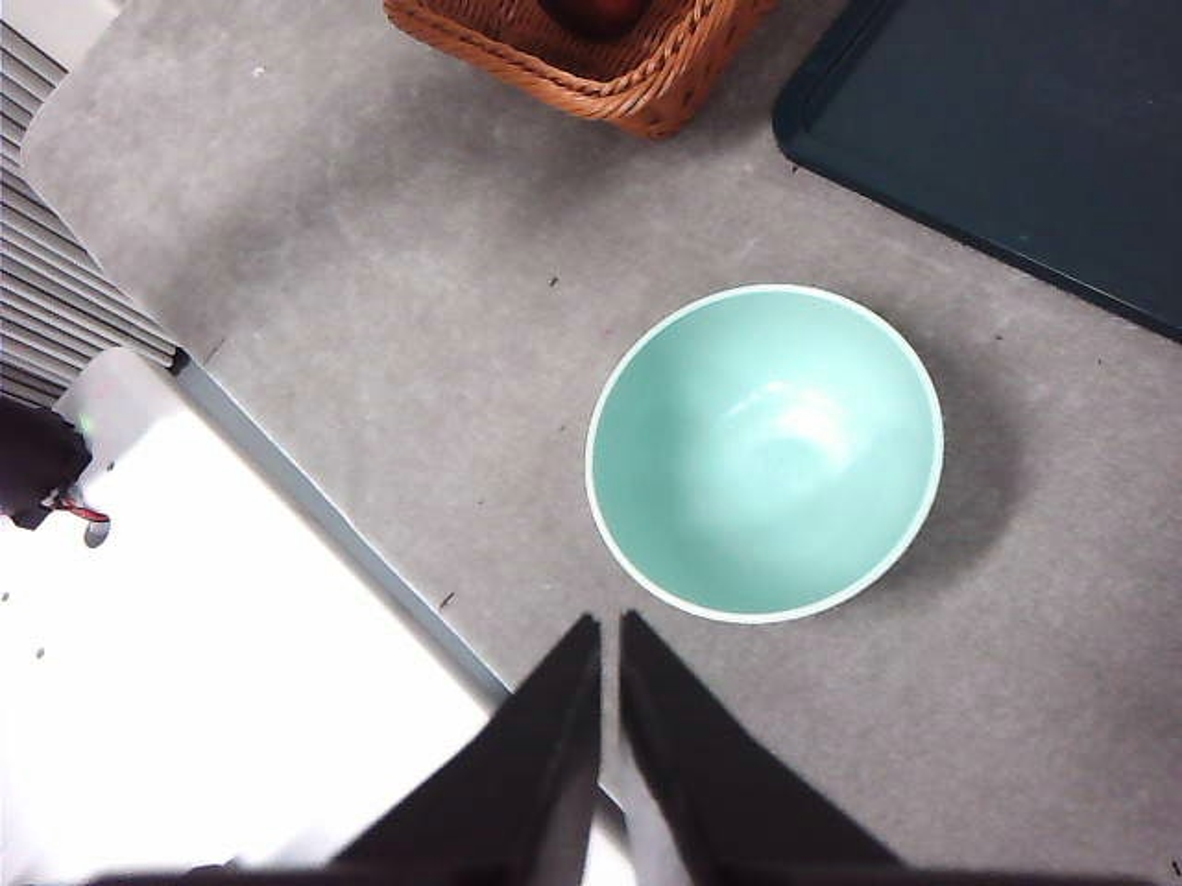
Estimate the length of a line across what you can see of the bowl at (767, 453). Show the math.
Actual size: about 12.2 cm
Edge pixels: (586, 454), (942, 454)
Size in pixels = 942 - 586 = 356 px
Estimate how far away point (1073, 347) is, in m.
0.30
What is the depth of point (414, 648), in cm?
36.8
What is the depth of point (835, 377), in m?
0.32
